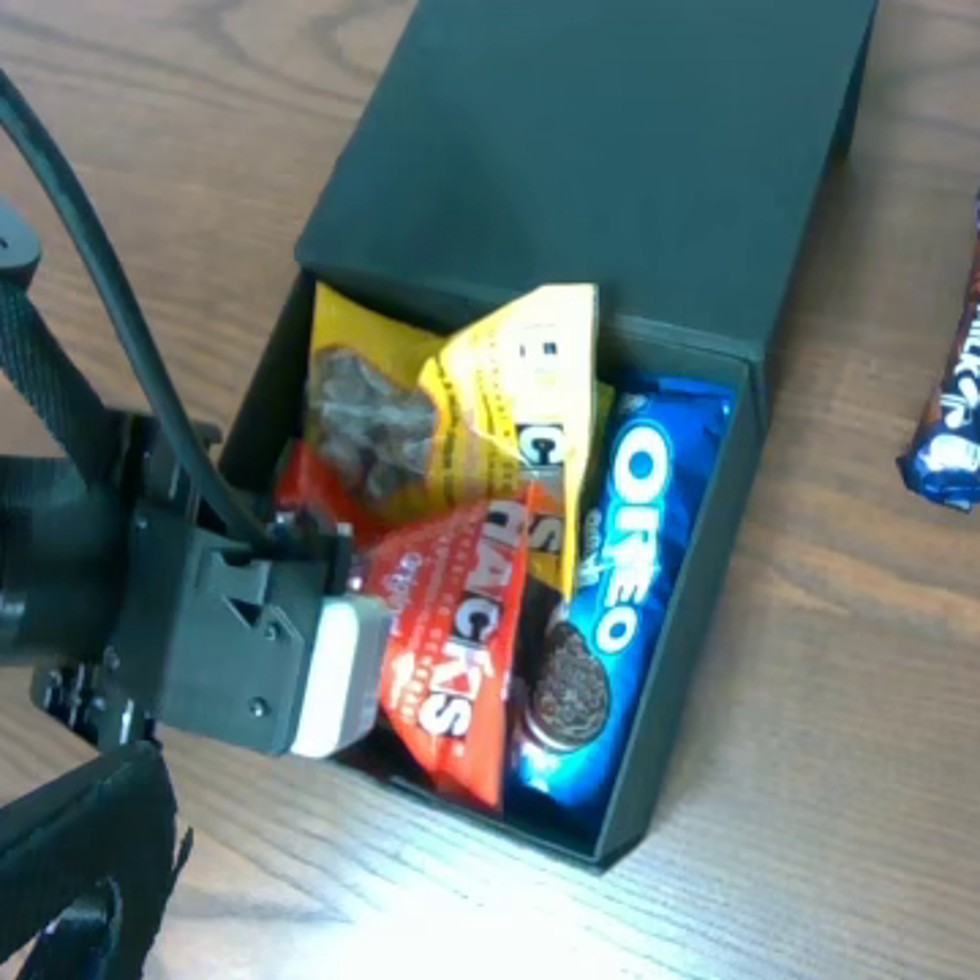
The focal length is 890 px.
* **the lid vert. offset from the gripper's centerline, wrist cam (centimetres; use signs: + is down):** -5.1
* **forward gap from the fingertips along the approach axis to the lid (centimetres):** 30.8
